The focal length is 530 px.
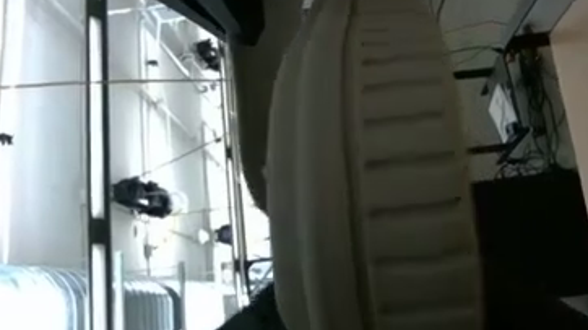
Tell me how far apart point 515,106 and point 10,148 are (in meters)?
2.793

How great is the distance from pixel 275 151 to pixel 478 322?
0.037 metres

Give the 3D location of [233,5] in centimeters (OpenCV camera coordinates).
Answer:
(-1.9, -5.1, 17.0)

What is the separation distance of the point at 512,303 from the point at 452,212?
0.019 meters

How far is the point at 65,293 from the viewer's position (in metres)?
2.734

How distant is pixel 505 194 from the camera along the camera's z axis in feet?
8.085

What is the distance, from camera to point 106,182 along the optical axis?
108.04 inches

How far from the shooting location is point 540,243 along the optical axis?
2.356 meters

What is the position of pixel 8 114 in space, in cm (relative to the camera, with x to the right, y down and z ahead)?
(-153.0, -27.2, 298.3)

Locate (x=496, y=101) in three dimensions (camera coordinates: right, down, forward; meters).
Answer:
(1.242, -0.389, 3.124)

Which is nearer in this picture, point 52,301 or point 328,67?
point 328,67

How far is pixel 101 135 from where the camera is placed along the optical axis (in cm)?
277.1

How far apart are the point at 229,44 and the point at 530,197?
254.4 centimetres

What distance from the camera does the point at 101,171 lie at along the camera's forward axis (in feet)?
8.944

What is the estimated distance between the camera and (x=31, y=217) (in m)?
2.982

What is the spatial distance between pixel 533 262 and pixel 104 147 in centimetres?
218.0

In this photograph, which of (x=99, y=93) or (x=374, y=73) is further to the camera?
(x=99, y=93)

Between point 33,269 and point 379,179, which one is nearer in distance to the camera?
point 379,179

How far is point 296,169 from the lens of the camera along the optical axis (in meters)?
0.074

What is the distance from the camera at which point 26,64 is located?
3.178 metres
